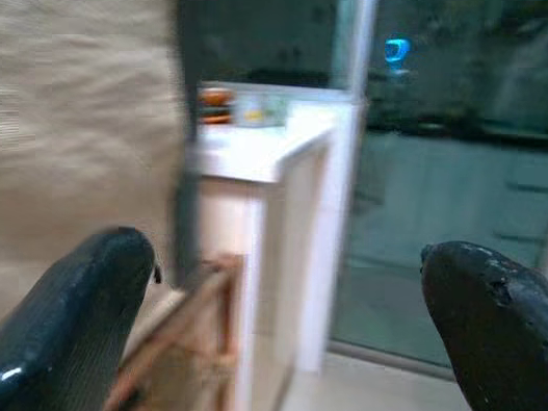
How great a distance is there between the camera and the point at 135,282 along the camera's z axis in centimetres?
9.0

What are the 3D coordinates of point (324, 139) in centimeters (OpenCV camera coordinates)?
(12.2, -16.1, 103.8)

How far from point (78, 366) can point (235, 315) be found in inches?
27.09

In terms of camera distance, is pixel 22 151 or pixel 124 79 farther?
pixel 124 79

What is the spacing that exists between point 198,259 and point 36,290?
1.734ft

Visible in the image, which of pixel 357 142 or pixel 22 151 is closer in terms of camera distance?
pixel 22 151

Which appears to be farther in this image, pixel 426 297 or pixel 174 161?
pixel 174 161

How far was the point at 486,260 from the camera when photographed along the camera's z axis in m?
0.082

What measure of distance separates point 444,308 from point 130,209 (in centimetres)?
34.7

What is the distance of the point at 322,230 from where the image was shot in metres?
1.173

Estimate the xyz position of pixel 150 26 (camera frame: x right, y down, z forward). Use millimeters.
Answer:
(-115, -166, 386)

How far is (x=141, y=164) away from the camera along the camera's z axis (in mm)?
394

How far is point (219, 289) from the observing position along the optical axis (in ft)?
2.248

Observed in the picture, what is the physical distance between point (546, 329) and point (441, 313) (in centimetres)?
2.9

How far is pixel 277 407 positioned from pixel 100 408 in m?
1.141

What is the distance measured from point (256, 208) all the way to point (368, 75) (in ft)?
2.378

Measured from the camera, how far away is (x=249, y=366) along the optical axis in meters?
0.783

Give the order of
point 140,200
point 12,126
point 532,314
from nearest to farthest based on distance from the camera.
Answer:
point 532,314 → point 12,126 → point 140,200

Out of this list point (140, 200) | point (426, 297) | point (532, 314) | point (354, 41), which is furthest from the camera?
point (354, 41)

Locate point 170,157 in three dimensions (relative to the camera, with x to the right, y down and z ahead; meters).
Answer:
(-0.112, -0.051, 0.444)

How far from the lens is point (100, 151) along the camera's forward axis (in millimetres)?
333

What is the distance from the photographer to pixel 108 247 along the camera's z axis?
0.079m

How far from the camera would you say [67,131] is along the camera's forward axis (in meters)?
0.296
